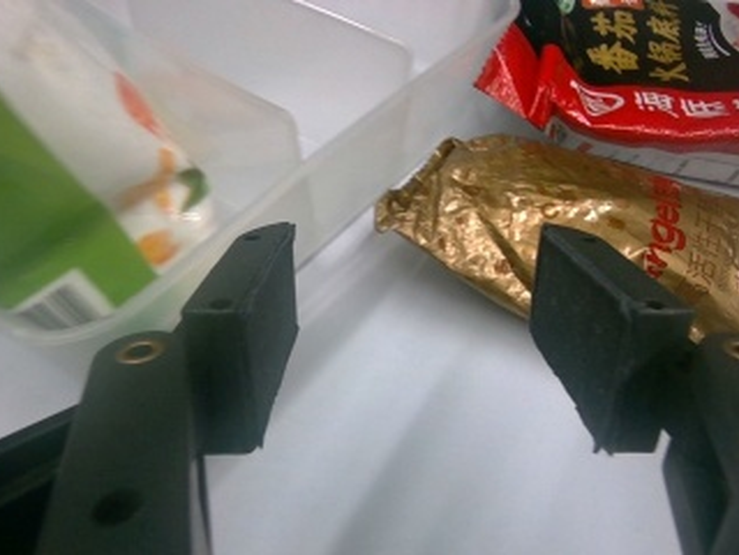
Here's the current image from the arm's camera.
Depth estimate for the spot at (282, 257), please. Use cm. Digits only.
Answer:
9.9
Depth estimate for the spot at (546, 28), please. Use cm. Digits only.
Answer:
23.2
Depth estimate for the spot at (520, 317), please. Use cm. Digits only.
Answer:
18.0
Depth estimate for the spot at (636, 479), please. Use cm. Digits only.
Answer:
14.6
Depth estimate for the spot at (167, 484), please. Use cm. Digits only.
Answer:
5.2
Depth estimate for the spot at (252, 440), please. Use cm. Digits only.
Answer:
8.2
